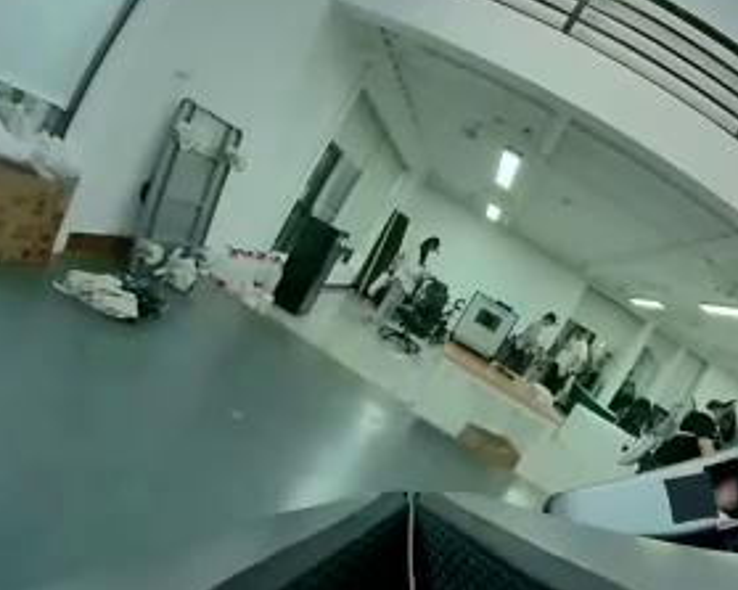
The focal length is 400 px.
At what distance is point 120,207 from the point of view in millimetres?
2226

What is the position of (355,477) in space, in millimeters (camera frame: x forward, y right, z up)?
(1585, -64, -761)

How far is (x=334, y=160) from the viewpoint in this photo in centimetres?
494.8

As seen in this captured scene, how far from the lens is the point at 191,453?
124.1 centimetres

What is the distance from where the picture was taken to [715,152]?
6.667 ft

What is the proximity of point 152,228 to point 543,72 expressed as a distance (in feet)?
8.89

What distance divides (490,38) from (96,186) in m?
2.62

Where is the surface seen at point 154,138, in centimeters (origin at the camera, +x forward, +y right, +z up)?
(218.6, -128.5, 92.4)

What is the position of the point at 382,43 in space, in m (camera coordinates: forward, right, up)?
(3.494, 0.091, 2.419)

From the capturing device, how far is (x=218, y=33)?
2092mm

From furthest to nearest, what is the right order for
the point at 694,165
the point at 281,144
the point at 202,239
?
the point at 281,144 > the point at 202,239 > the point at 694,165

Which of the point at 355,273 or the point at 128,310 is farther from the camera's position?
the point at 355,273

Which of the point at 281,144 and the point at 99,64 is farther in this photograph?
the point at 281,144

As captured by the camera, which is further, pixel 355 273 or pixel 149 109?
pixel 355 273

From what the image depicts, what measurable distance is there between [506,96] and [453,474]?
315.1 centimetres

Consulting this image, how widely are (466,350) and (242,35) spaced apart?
280.0 centimetres

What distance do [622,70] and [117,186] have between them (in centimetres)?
326.5

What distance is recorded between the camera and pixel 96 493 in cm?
88.2

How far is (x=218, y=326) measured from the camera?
234.8cm

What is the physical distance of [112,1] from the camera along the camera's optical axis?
1.65m

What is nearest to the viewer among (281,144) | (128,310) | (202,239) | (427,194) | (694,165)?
(128,310)

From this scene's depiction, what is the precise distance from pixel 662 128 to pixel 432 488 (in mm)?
2630

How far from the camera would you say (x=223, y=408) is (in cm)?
158.8
